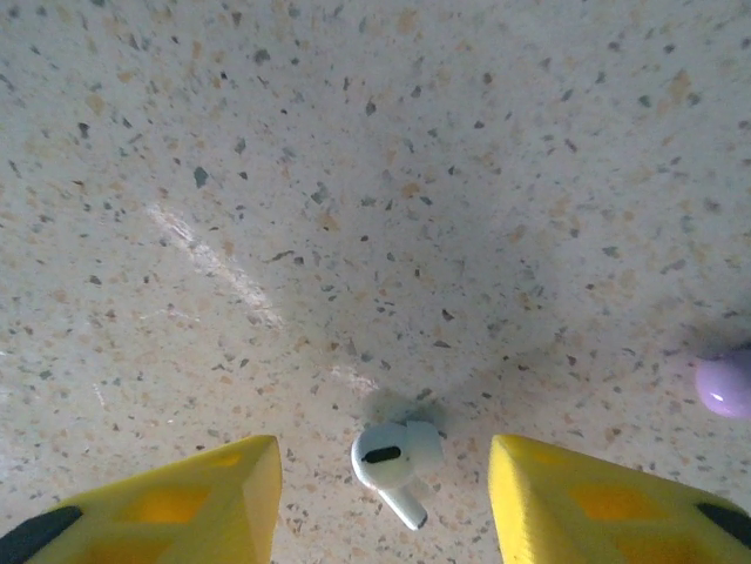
For the TCP to aim directly at the purple earbud at <723, 376>, the required in-plane correction is 7.0 cm right and 1.4 cm up.
Measured at the fingertips, my distance to the white earbud at <390, 451> is 1.8 cm.
